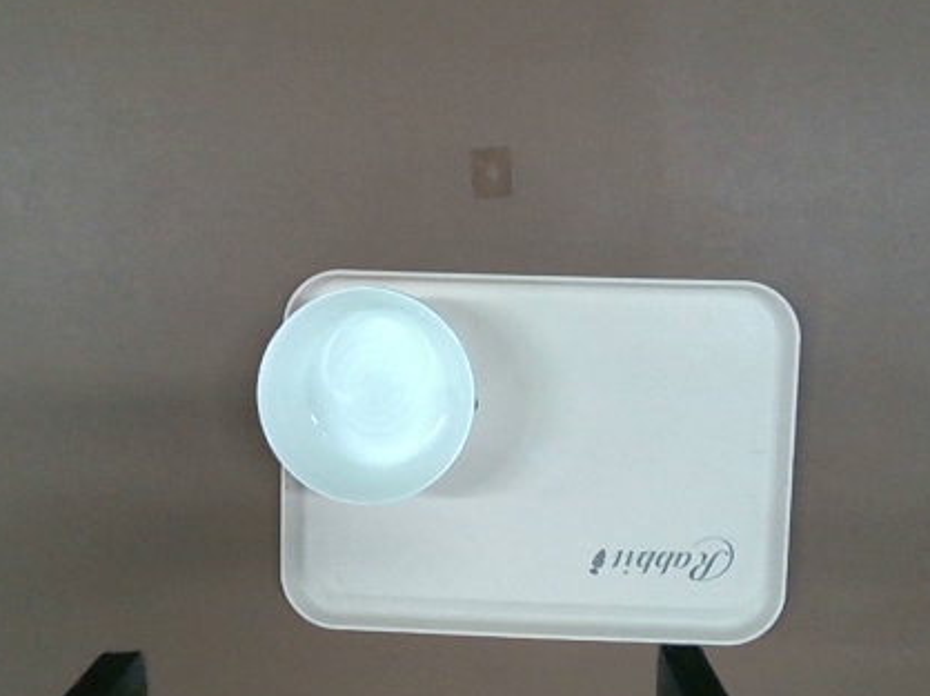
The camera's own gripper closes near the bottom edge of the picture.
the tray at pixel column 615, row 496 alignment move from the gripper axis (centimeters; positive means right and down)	[+10, +6]
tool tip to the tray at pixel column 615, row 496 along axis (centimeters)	35
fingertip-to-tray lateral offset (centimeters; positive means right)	+10
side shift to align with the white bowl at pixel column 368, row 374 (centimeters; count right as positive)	-4
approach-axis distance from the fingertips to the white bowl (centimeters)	34
